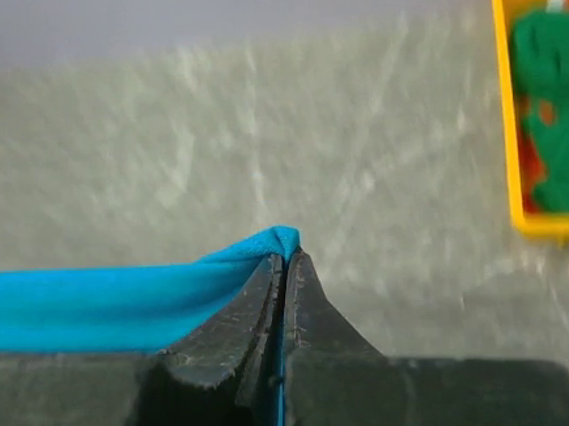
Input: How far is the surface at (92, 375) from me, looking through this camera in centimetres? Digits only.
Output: 3.4
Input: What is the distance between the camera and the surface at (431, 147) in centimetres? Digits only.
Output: 63.0
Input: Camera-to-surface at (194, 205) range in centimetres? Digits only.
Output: 69.9
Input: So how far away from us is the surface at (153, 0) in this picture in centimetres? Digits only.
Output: 77.4
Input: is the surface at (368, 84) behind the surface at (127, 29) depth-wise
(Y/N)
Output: N
